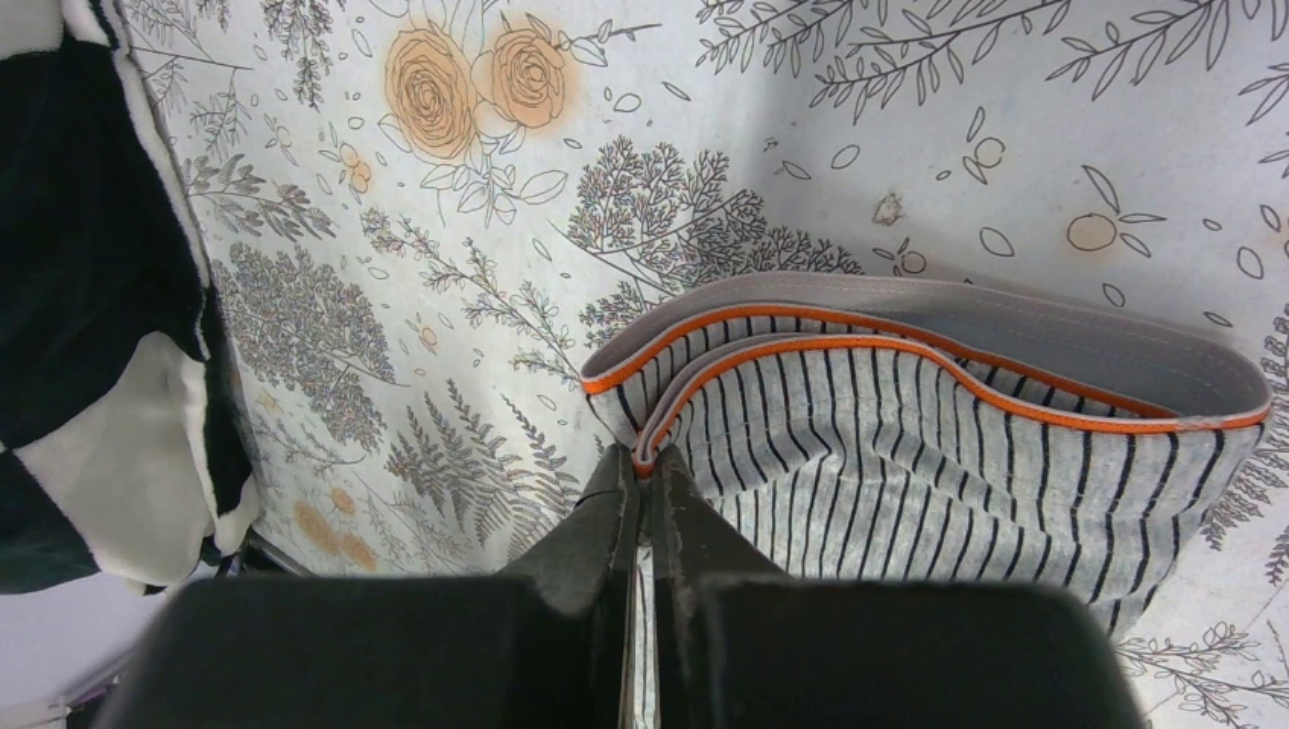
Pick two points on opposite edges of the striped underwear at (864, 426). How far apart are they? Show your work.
True span ≈ 12.7 cm
Edge pixels: (582, 375), (1220, 491)
Span in the image = √((1220 - 582)² + (491 - 375)²) = 648 px
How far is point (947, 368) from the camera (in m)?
0.14
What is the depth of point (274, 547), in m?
0.45
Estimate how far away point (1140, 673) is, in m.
0.17
